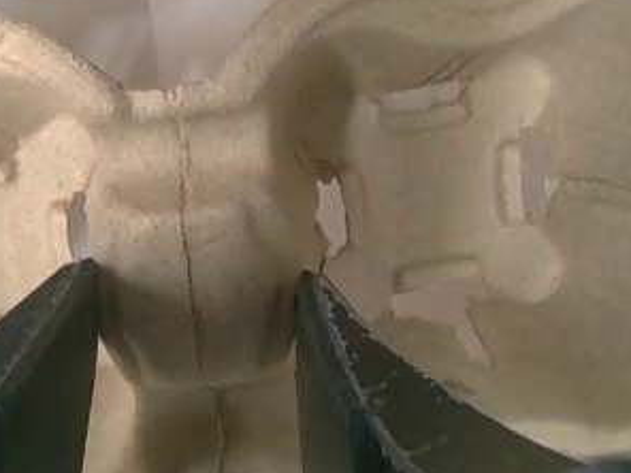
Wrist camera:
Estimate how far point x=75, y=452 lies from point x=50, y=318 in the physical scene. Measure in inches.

0.8 inches

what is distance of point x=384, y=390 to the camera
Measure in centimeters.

9.3 centimeters

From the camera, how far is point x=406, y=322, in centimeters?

16.7 centimeters

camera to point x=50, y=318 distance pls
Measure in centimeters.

11.2 centimeters

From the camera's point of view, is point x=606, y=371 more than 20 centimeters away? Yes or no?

no

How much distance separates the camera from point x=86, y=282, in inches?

5.2 inches

